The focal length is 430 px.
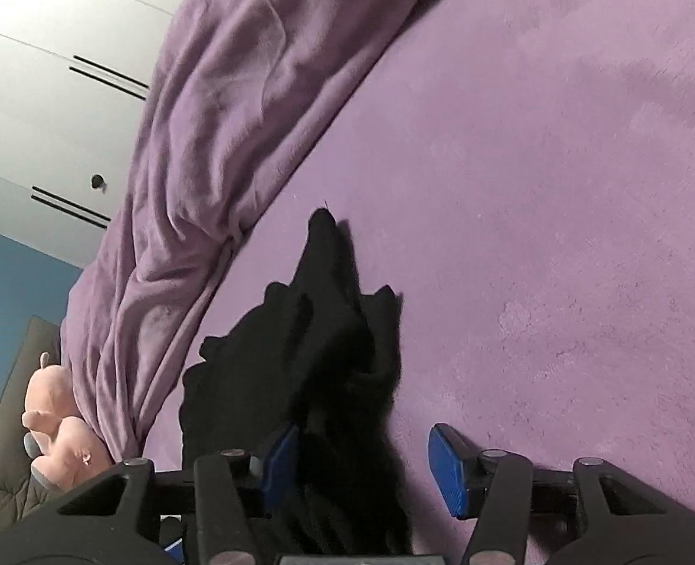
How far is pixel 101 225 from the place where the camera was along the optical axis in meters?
2.197

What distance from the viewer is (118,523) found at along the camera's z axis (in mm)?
58

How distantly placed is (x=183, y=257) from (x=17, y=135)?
2040mm

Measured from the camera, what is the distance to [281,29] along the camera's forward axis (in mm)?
379

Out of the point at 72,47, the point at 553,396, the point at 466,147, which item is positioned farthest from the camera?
the point at 72,47

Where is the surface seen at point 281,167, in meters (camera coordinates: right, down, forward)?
(-0.071, -0.124, 0.463)

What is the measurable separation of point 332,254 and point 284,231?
0.185 m

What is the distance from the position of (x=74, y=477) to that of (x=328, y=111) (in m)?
0.871

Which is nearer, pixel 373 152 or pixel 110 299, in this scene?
pixel 373 152

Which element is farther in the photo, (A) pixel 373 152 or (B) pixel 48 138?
(B) pixel 48 138

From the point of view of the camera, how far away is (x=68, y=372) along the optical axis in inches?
38.35

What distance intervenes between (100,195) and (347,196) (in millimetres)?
2267

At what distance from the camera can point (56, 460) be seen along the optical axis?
0.729 m

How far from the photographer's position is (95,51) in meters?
1.596

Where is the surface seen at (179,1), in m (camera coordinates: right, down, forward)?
(-0.735, -1.247, 1.545)

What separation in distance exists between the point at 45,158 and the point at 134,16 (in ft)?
2.880

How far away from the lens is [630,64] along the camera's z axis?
0.125 m

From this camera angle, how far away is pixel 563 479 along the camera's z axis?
80 mm

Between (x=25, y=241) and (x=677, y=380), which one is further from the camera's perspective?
(x=25, y=241)

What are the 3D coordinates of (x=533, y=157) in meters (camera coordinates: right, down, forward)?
(0.072, -0.051, 0.159)

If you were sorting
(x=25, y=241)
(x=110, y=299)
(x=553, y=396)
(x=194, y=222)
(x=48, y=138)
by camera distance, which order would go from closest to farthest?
(x=553, y=396)
(x=194, y=222)
(x=110, y=299)
(x=48, y=138)
(x=25, y=241)

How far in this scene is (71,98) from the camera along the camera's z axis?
1.705m

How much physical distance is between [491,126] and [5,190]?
105.08 inches
